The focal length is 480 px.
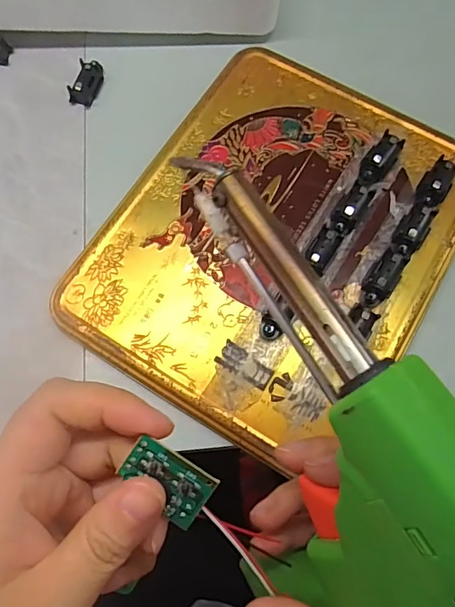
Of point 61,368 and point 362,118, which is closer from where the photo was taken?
point 61,368

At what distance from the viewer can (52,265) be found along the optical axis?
0.304 meters

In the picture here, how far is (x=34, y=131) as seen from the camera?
33.3 cm

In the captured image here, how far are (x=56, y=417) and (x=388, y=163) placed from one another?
0.821 feet

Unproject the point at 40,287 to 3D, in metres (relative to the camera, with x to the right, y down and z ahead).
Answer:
(-0.116, -0.010, 0.298)

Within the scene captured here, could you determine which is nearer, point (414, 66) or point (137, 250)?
point (137, 250)

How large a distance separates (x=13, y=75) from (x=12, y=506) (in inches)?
12.68

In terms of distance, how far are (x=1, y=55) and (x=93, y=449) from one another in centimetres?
32.4

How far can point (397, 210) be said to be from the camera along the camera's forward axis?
0.979 ft

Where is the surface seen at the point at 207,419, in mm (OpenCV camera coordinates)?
(-11, 64, 265)

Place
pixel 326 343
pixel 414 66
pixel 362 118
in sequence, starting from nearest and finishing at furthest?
pixel 326 343
pixel 362 118
pixel 414 66

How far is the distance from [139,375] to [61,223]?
0.118m

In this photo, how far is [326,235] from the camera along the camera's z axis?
0.280 metres

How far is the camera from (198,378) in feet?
0.886

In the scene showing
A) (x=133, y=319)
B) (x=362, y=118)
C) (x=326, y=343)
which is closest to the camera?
(x=326, y=343)

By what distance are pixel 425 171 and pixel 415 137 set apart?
0.027 meters

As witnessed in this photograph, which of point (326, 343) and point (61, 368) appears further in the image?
point (61, 368)

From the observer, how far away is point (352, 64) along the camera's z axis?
0.398 m

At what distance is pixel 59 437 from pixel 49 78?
0.292 meters

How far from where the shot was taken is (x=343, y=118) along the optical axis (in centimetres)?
32.0

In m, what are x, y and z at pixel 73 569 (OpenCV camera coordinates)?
(-0.044, 0.076, 0.137)

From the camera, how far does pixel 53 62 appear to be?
34.9 cm

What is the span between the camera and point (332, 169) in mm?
308
